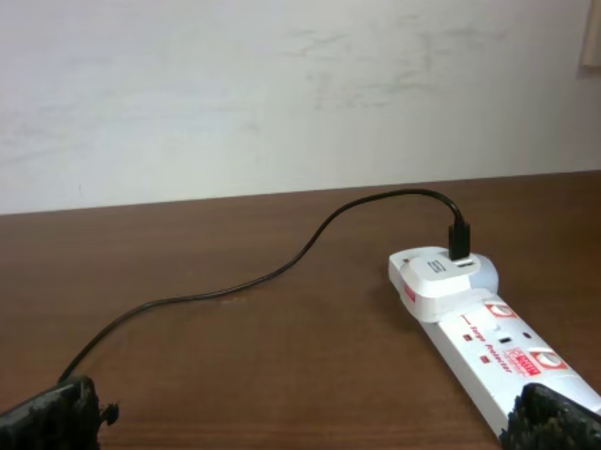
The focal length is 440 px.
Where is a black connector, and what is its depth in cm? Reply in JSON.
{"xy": [458, 231], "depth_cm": 32.6}
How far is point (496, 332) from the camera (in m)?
0.31
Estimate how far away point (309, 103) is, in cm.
56.5
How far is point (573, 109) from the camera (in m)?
0.56
